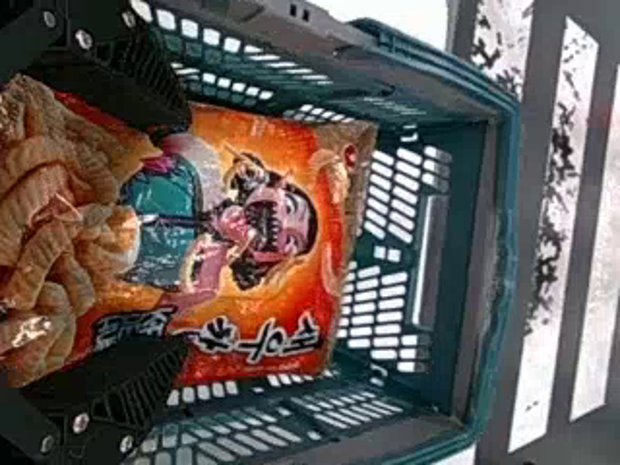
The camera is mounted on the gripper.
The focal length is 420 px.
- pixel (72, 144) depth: 182 mm
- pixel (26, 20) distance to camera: 102 mm
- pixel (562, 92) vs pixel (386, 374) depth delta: 1729 mm
